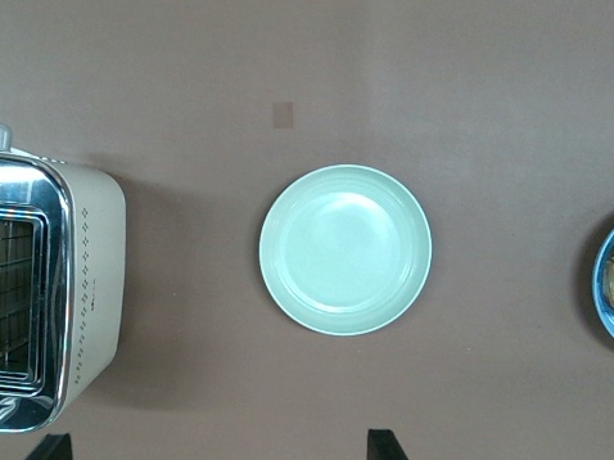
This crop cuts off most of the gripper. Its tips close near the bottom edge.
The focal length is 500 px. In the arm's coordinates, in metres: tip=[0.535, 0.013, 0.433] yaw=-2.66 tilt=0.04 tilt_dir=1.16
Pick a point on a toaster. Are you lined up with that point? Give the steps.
Toaster: pixel (43, 220)
Going straight down, the gripper lands at: (258, 266)
Offset right in the image ≈ -0.177 m
Offset up in the image ≈ 0.064 m
Image right, in the arm's axes = (cos(yaw), sin(yaw)) = (cos(-2.66), sin(-2.66)) = (-0.886, -0.463)
Image up, in the arm's axes = (-sin(yaw), cos(yaw)) = (0.463, -0.886)
Move = offset right × image right + offset up × image up = -0.177 × (-0.886, -0.463) + 0.064 × (0.463, -0.886) = (0.186, 0.025) m
Goal = tip + move = (0.535, 0.013) + (0.186, 0.025) = (0.721, 0.038) m
Distance to move = √(0.186² + 0.025²) = 0.188 m
Lined up (within 0.02 m)? 0.188 ≥ 0.02, so no
